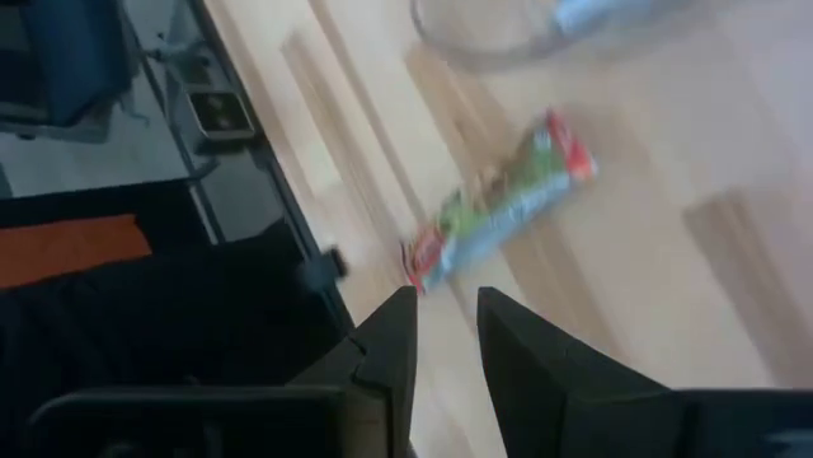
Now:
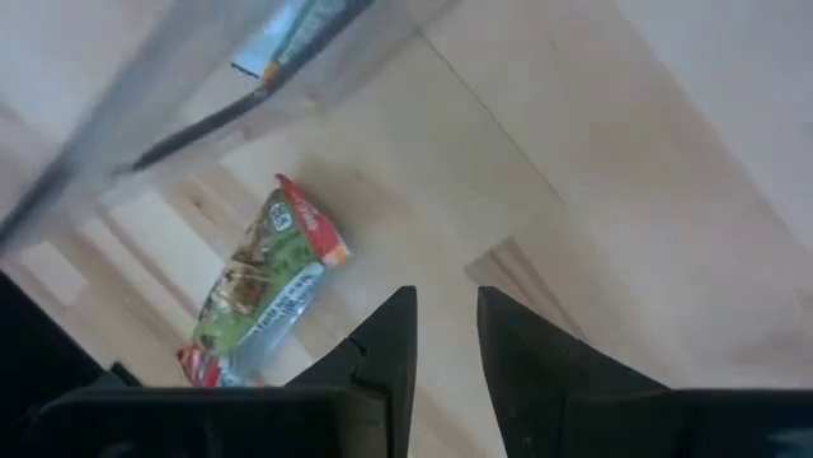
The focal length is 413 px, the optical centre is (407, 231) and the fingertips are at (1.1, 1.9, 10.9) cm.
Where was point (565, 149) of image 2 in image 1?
out of view
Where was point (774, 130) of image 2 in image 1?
out of view
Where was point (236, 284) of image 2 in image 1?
[486, 185]
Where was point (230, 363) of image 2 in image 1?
[453, 252]
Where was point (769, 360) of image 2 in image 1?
out of view
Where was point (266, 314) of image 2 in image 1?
[501, 215]
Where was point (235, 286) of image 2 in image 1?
[484, 187]
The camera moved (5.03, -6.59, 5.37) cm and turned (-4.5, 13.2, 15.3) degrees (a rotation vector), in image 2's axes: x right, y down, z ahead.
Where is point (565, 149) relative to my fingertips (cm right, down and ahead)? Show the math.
Match in image 1: out of view, so can't triangulate
Estimated depth ≈ 12.9 cm
Right of the camera = (x − centre x) × depth ÷ focal length = (565 − 407) × 12.9 ÷ 413 = 4.9 cm
Down from the camera = (y − centre y) × depth ÷ focal length = (149 − 231) × 12.9 ÷ 413 = -2.6 cm
From the fingertips = (right, down, depth) − fingertips = (4.9, -2.6, 12.9) − (1.1, 1.9, 10.9) = (3.8, -4.5, 2.0) cm
Would closing now pinch that exact spot? no
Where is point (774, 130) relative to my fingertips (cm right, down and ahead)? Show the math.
Match in image 1: out of view, so can't triangulate
Estimated depth ≈ 11.2 cm
Right of the camera ≈ 10.1 cm
Down from the camera ≈ -2.8 cm
From the fingertips = (right, down, depth) − fingertips = (10.1, -2.8, 11.2) − (1.1, 1.9, 10.9) = (9.0, -4.7, 0.3) cm
Would closing now pinch that exact spot? no
